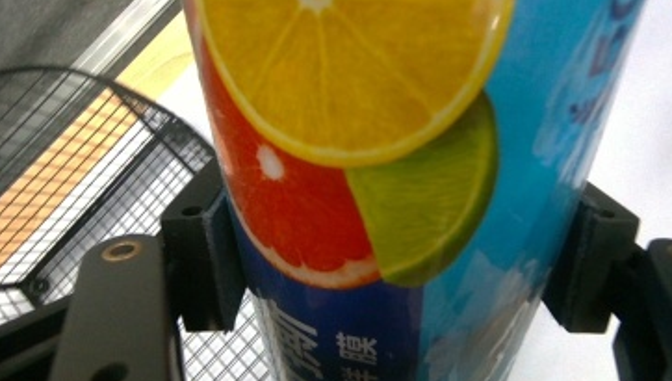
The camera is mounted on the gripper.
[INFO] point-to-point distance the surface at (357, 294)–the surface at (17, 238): 36.9 centimetres
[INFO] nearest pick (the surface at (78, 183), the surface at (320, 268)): the surface at (320, 268)
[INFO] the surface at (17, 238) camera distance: 32.9 centimetres
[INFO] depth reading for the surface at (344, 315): 6.5 centimetres
